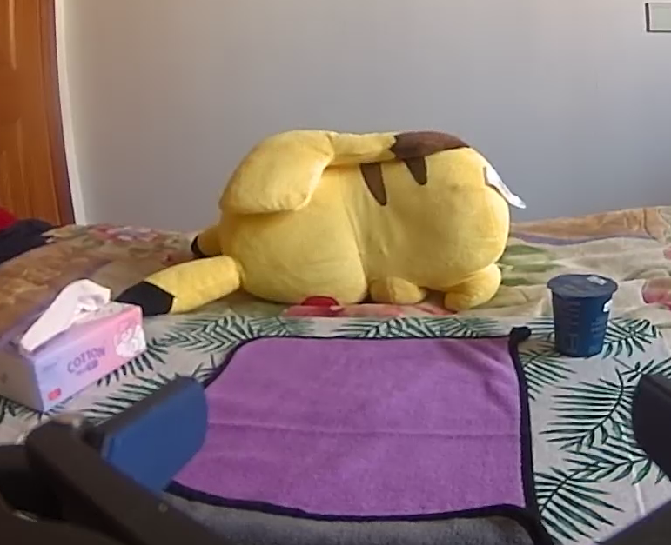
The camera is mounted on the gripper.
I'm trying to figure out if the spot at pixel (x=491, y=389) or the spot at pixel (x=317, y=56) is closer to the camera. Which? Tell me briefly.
The spot at pixel (x=491, y=389), I think.
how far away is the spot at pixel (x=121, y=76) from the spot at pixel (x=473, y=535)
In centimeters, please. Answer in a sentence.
I'd say 194 cm.
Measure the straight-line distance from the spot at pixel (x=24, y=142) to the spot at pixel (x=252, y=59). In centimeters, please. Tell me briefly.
Roughly 76 cm in a straight line.
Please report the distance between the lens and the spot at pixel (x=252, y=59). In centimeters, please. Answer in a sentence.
The camera is 182 cm from the spot at pixel (x=252, y=59).
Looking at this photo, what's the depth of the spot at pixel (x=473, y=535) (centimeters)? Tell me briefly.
About 33 cm.
